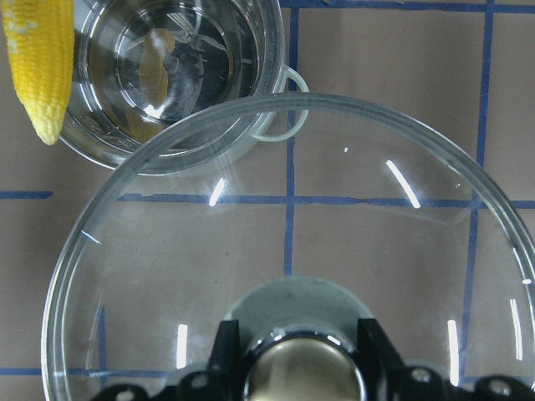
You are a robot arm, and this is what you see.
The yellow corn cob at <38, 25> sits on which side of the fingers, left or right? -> Left.
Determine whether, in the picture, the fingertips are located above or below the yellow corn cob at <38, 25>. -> Below.
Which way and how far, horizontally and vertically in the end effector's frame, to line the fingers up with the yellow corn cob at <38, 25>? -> 7.1 in to the left, 6.7 in up.
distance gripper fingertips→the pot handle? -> 10.5 in.
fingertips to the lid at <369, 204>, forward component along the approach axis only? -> 13.3 in.
